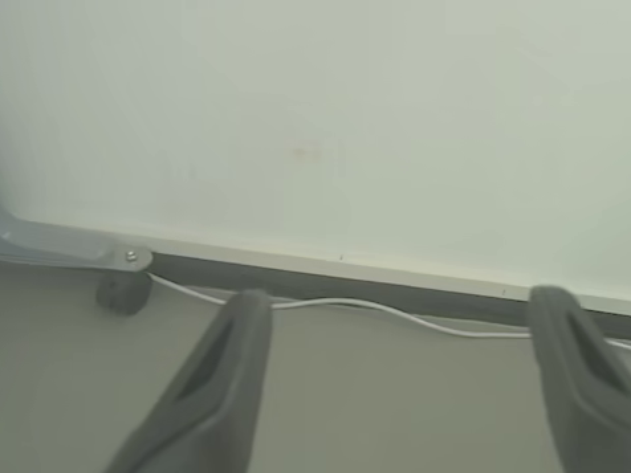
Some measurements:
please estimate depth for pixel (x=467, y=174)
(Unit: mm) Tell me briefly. Pixel (x=467, y=174) is at a depth of 746mm.
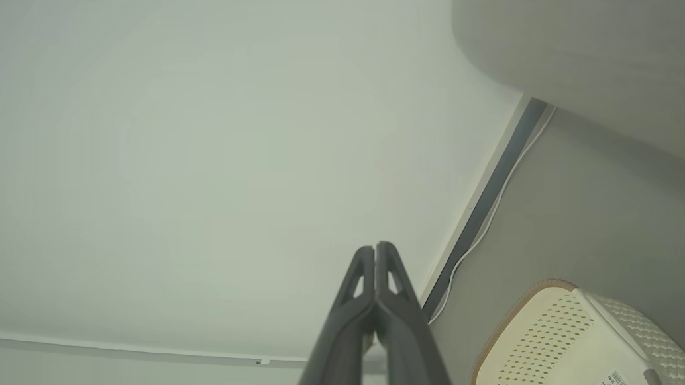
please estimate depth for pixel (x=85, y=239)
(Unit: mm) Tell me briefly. Pixel (x=85, y=239) is at a depth of 786mm.
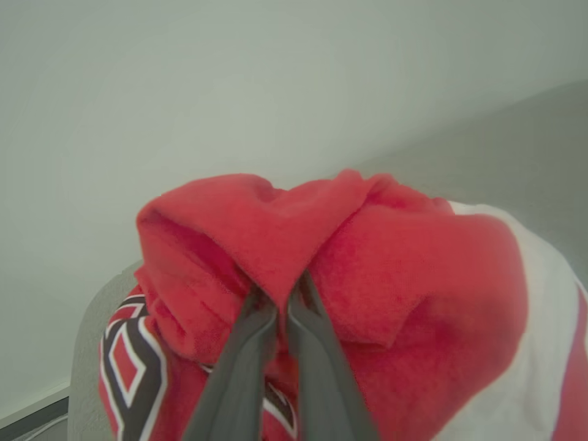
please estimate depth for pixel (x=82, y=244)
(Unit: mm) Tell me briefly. Pixel (x=82, y=244) is at a depth of 464mm.
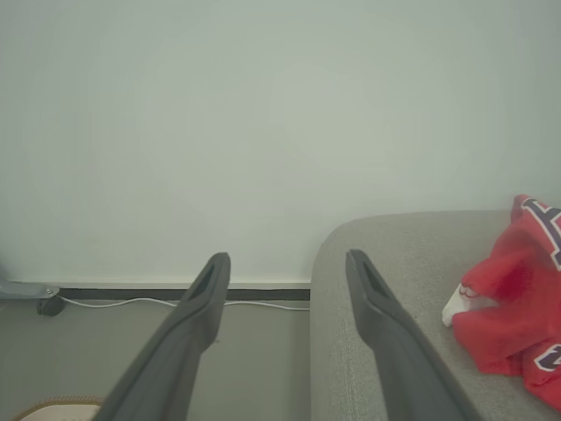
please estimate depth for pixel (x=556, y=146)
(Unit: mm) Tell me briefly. Pixel (x=556, y=146) is at a depth of 568mm.
